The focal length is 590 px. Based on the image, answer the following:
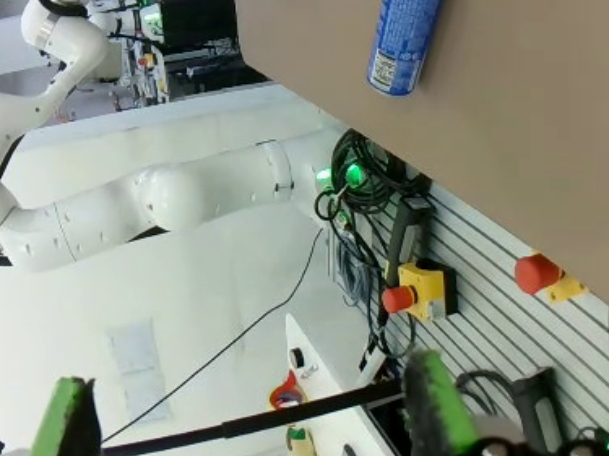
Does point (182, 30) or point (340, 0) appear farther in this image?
point (182, 30)

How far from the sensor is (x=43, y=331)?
6.568ft

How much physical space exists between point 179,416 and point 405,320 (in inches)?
65.77

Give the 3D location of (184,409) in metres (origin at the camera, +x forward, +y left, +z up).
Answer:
(2.378, 0.503, -0.779)

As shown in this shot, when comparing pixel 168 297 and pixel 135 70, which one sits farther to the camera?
pixel 135 70

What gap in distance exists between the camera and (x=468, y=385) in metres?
0.856

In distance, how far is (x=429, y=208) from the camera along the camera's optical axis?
0.862m

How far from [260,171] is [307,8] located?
313 mm

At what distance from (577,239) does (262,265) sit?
6.129 feet

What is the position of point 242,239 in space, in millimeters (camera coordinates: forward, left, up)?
(2163, 228, -43)

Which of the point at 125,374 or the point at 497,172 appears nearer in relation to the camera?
the point at 497,172

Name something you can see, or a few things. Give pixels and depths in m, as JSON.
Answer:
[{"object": "slotted wall panel", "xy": [502, 304], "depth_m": 0.752}, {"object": "can", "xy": [405, 25], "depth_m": 0.498}]

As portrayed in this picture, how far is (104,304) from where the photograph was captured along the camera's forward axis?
6.731ft

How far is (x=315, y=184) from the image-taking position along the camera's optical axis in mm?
1020

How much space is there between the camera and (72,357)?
2.089 m

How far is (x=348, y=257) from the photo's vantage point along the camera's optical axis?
3.798 ft

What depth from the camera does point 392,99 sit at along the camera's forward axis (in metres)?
0.632

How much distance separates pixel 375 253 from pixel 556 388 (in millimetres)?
446
